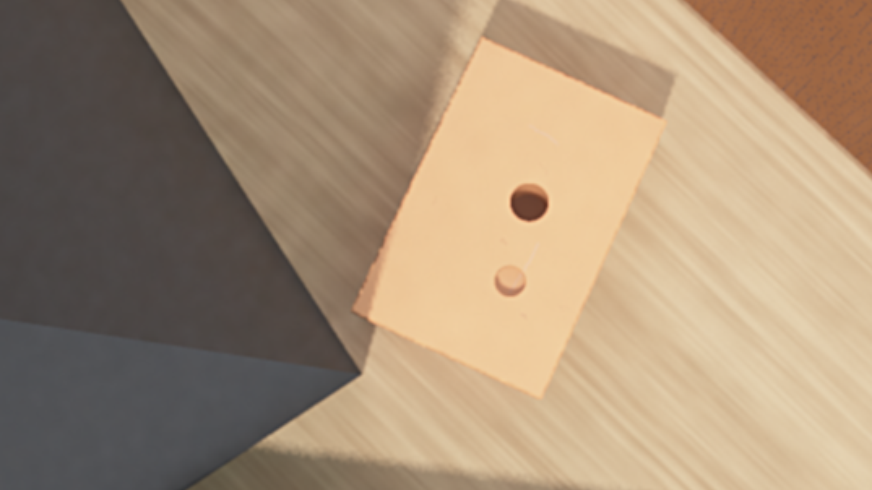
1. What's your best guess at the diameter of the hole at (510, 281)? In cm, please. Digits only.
0.8
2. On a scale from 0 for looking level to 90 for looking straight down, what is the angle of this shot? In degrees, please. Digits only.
83
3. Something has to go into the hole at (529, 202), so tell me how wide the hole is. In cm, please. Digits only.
1.0
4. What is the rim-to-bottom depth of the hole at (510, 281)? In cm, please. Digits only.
0.4
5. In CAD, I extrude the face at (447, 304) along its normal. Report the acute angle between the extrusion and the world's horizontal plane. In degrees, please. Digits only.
90
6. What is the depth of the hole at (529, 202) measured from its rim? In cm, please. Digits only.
2.0
